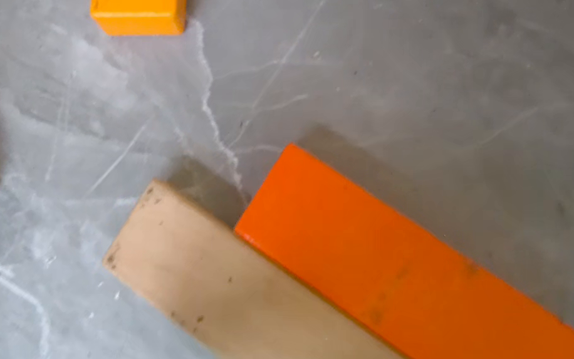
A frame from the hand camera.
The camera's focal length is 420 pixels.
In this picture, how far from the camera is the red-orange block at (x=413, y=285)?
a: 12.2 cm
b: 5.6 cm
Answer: a: 12.2 cm
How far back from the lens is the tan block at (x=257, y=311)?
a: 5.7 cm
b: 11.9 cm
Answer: b: 11.9 cm
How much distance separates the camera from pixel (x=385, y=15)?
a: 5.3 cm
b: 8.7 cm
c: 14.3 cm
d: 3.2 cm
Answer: c: 14.3 cm
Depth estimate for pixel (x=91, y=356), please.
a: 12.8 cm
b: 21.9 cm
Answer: a: 12.8 cm
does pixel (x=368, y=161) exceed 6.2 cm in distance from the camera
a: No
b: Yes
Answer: b: Yes
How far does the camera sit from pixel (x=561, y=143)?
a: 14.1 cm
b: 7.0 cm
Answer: a: 14.1 cm
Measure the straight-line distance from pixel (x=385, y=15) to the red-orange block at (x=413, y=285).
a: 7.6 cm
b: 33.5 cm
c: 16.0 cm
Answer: a: 7.6 cm
